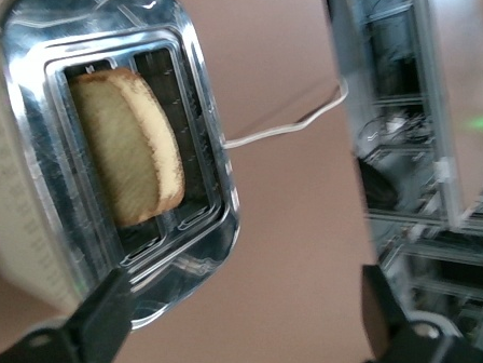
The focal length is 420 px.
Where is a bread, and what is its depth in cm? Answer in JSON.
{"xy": [125, 124], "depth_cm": 26.2}
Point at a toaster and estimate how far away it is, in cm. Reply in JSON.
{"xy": [3, 72], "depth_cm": 23.8}
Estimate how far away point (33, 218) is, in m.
0.264
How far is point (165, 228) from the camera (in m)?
0.320
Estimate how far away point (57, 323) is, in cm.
41.4
